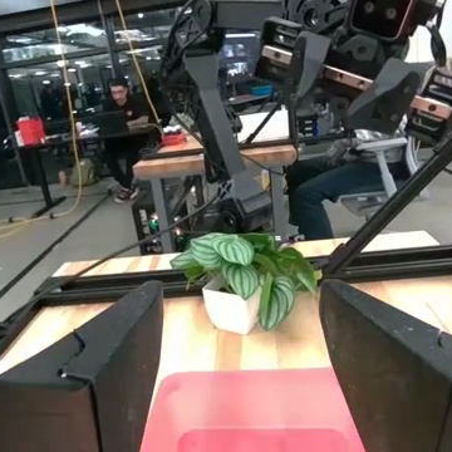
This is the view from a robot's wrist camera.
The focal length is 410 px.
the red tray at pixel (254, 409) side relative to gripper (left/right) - right
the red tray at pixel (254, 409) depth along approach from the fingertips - 0.228 metres
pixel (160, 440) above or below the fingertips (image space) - below
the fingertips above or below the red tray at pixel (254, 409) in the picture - above
